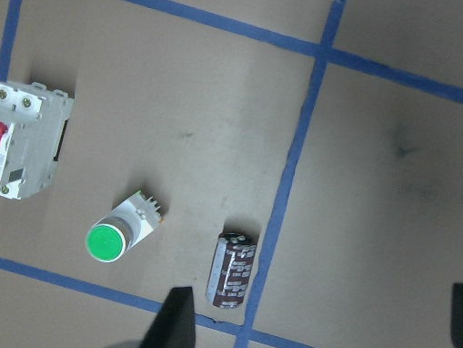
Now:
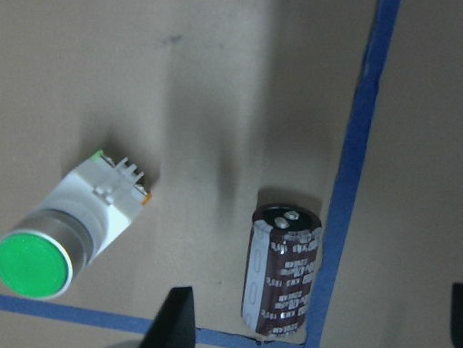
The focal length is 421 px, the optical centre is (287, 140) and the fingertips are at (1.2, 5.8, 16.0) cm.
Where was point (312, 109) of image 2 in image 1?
[258, 179]
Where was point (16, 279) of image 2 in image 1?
[96, 248]
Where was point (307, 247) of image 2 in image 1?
[246, 254]
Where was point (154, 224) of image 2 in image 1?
[161, 237]
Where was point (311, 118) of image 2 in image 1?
[257, 184]
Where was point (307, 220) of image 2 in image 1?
[249, 241]
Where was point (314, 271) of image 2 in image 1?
[250, 273]
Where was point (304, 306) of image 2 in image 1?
[242, 292]
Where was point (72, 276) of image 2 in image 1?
[124, 250]
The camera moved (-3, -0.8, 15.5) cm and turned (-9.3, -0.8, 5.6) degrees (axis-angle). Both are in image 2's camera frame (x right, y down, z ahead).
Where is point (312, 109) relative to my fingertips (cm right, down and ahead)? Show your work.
Same point in image 1: (258, 179)
Lens distortion: small
With the camera's turn undone = (258, 179) rotated by (9.3, 0.8, -5.6) degrees = (265, 113)
Parallax in x = 265 - 312 = -47 px
Pixels from centre = 265 - 287 = -22 px
Depth = (focal length × move right - pixels from centre × move ahead) / parallax = (421 × (-3) - (-22) × 15.5) / (-47) = (-1263 - (-341)) / (-47) = -922 / (-47) = 19.6 cm
Right of the camera = (x - centre x) × depth / focal length = (312 - 287) × 19.6 / 421 = 1.2 cm
Down from the camera = (y - centre y) × depth / focal length = (109 - 140) × 19.6 / 421 = -1.4 cm
From the fingertips = (right, down, depth) - fingertips = (1.2, -1.4, 19.6) - (1.2, 5.8, 16.0) = (0.0, -7.2, 3.6) cm
Between the fingers? no
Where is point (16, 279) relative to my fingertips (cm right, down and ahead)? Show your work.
Same point in image 1: (96, 248)
Lens distortion: small
With the camera's turn undone = (96, 248) rotated by (9.3, 0.8, -5.6) degrees = (117, 194)
Parallax in x = 117 - 16 = 101 px
Pixels from centre = 117 - 287 = -170 px
Depth = (focal length × move right - pixels from centre × move ahead) / parallax = (421 × (-3) - (-170) × 15.5) / 101 = (-1263 - (-2635)) / 101 = 1372 / 101 = 13.6 cm
Right of the camera = (x - centre x) × depth / focal length = (16 - 287) × 13.6 / 421 = -8.8 cm
Down from the camera = (y - centre y) × depth / focal length = (279 - 140) × 13.6 / 421 = 4.5 cm
From the fingertips = (right, down, depth) - fingertips = (-8.8, 4.5, 13.6) - (1.2, 5.8, 16.0) = (-10.0, -1.3, -2.4) cm
Between the fingers? no
